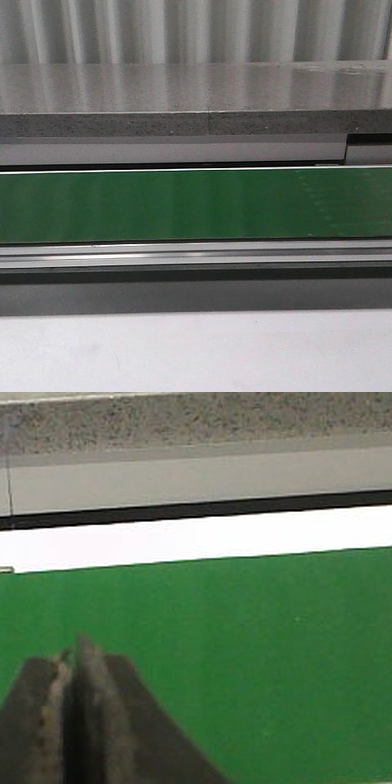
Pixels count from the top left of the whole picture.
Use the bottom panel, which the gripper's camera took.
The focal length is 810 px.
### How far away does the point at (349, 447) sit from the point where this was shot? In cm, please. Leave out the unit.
58.9

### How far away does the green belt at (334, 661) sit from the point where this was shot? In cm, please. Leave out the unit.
32.5

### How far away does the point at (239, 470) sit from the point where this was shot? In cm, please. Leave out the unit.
58.5

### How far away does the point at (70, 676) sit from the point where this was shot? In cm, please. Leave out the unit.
11.5

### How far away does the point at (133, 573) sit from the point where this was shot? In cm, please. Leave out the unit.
37.8

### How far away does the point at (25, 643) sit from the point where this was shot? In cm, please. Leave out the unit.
33.2

